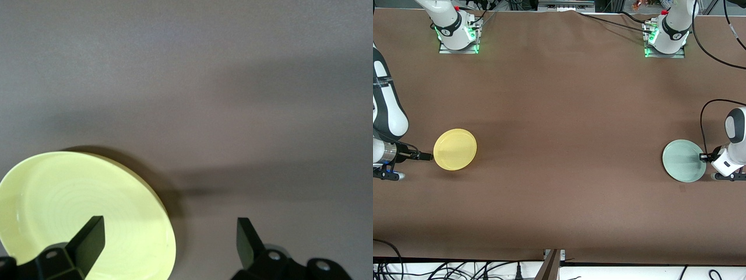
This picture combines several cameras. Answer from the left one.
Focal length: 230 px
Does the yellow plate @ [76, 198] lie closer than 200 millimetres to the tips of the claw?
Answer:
yes
